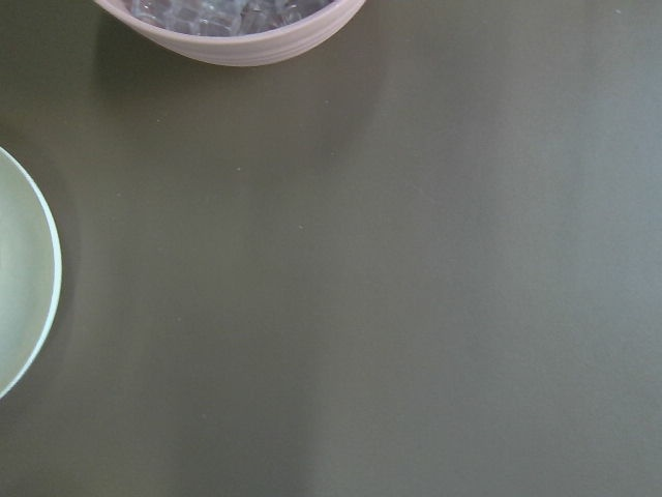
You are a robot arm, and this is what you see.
the surface at (5,126) depth (from camera) (cm): 33.4
line length the surface at (3,435) to the surface at (5,126) (cm): 21.1
Distance (the surface at (343,202), the surface at (540,292)) (cm): 14.5
